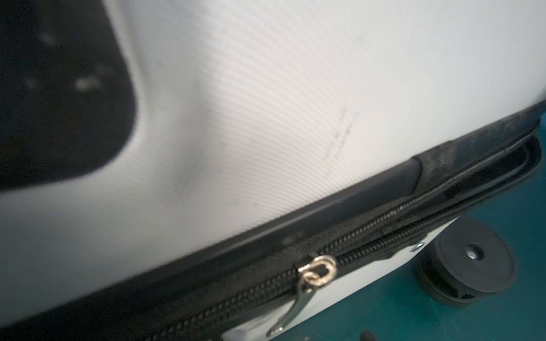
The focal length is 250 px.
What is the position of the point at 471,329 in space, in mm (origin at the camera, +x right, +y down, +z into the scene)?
(151, 112, 169)

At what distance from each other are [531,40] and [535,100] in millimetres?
44

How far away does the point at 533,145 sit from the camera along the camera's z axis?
0.131 m

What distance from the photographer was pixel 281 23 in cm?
4.7

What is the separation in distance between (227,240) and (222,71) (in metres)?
0.038

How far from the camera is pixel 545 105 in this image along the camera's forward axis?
0.119m

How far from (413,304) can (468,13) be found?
0.608ft

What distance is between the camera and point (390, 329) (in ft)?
0.533

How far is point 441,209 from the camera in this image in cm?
10.7

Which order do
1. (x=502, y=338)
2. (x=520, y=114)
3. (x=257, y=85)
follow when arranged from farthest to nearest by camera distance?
(x=502, y=338) → (x=520, y=114) → (x=257, y=85)

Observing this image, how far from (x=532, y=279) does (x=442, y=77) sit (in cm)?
25.9

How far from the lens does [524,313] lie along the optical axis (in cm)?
18.2

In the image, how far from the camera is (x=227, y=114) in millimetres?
50

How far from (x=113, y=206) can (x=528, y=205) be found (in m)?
0.397

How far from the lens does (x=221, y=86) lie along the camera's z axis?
4.8cm

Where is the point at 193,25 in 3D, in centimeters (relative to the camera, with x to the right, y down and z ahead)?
(-1.3, -2.3, 4.4)

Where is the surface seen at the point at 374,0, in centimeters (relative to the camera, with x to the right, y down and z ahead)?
(2.0, -3.1, 4.9)

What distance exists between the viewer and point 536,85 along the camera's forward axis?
4.24 inches

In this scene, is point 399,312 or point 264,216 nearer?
point 264,216

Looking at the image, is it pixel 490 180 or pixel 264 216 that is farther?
pixel 490 180

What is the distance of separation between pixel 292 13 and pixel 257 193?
3.6 cm

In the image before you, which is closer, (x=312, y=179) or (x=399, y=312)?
(x=312, y=179)

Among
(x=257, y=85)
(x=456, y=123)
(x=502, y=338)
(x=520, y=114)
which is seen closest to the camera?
(x=257, y=85)
